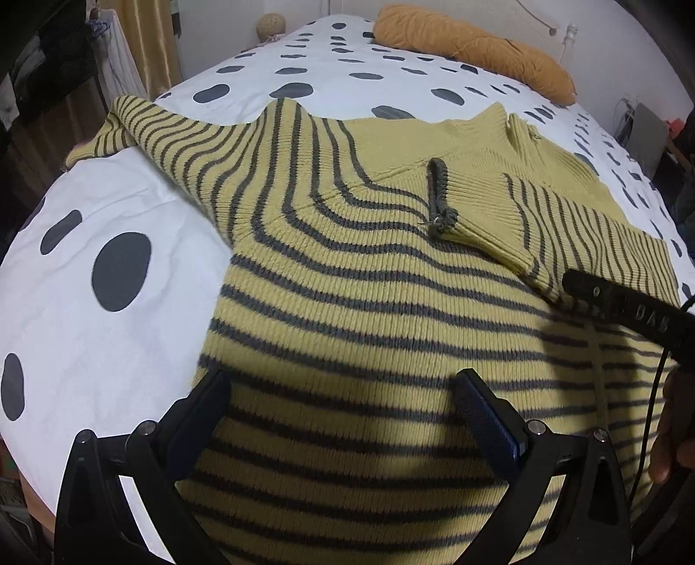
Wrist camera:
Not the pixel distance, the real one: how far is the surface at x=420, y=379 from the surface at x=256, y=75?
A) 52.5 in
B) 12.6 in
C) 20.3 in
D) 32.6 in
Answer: C)
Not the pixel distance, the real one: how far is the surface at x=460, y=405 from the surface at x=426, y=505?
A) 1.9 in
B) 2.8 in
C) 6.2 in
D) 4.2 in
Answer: A)
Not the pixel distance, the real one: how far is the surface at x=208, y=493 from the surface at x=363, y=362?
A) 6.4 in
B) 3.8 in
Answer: B)
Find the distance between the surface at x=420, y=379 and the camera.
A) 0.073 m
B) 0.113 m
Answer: B)
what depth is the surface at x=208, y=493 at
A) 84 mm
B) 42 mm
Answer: A)
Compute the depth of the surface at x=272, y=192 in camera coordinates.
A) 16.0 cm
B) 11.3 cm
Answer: A)
